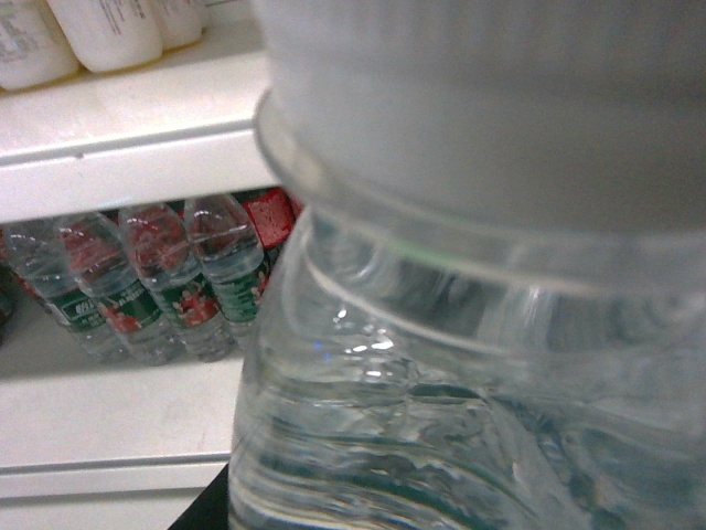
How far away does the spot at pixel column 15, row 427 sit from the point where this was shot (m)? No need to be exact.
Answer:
0.48m
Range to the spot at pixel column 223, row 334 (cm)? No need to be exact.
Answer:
48cm
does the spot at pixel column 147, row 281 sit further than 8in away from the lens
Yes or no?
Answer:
yes
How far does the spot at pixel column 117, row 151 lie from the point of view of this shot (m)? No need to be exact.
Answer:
0.22m
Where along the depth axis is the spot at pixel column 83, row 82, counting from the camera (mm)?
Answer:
343mm
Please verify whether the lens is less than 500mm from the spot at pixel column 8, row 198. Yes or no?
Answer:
yes
